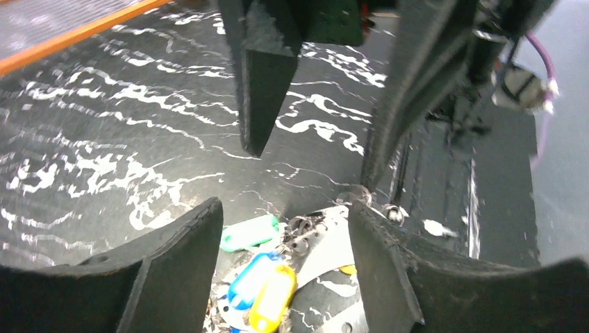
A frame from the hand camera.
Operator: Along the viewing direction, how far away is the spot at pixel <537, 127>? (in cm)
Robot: 32.6 cm
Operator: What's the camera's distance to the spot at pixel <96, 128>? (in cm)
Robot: 32.3 cm
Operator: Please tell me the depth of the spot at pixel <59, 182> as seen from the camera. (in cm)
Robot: 28.6 cm
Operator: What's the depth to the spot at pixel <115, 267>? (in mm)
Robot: 65 mm
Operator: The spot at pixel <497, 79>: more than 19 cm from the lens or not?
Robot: yes
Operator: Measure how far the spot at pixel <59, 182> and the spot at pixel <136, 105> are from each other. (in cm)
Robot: 11.2 cm
